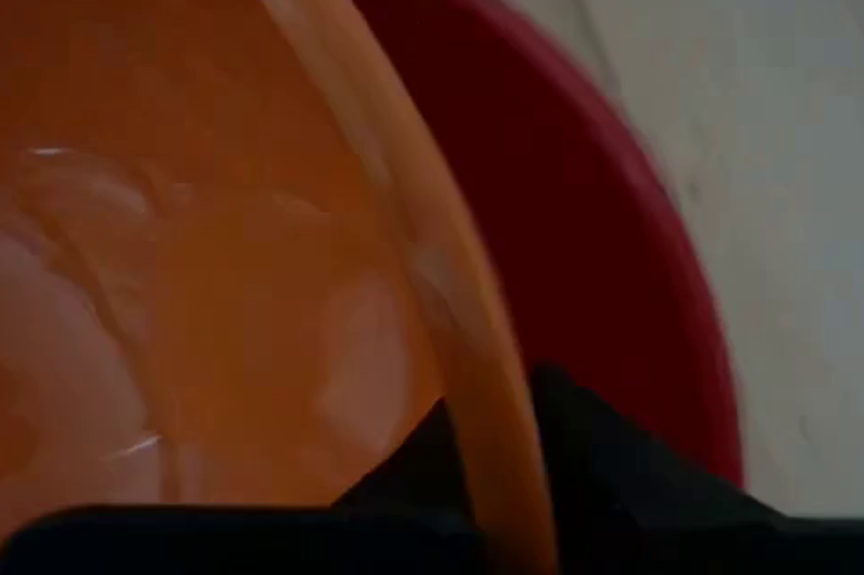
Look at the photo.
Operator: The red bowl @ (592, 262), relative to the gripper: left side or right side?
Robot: right
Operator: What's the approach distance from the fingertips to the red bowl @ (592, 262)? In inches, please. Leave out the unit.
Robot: 1.1
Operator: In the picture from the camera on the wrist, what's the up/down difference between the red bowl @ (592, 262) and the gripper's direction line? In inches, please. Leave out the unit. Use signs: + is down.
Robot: -0.5
